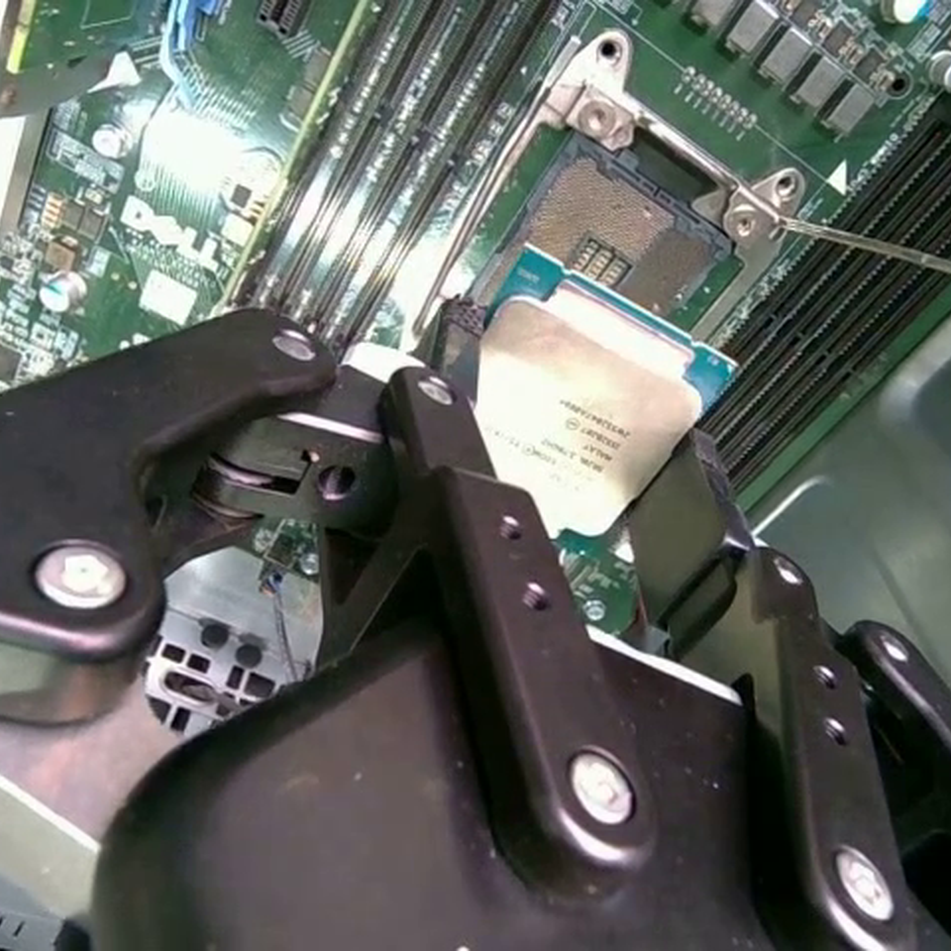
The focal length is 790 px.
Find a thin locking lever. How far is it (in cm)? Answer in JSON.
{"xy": [926, 260], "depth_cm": 20.2}
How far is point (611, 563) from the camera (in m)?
0.27
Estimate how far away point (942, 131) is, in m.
0.19
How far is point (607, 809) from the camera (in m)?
0.06
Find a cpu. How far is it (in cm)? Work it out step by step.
Location: (587, 407)
Opposite edges: (479, 351), (665, 461)
Apparent span = √((665 - 479)² + (461 - 351)²) = 216 px
Real span ≈ 4.2 cm
Depth = focal length · real span / apparent span = 790 · 4.2 / 216 = 15.4 cm
